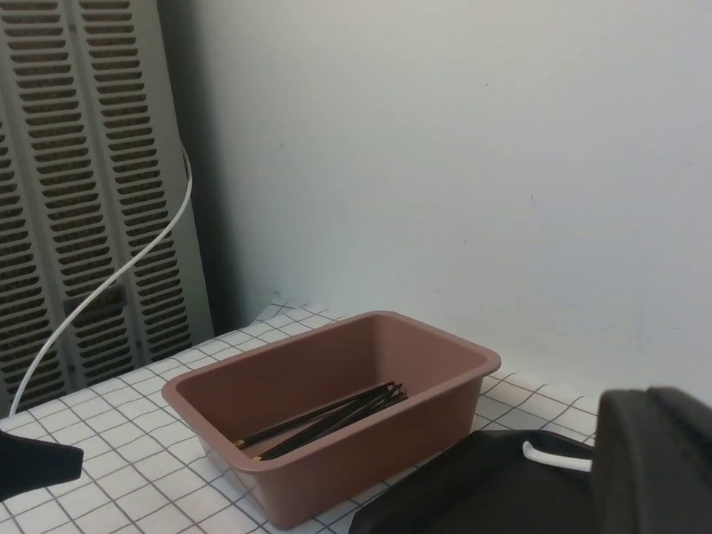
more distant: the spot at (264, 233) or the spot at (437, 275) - the spot at (264, 233)
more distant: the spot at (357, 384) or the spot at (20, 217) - the spot at (20, 217)
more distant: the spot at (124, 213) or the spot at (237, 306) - the spot at (237, 306)
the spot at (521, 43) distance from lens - 74.7 cm
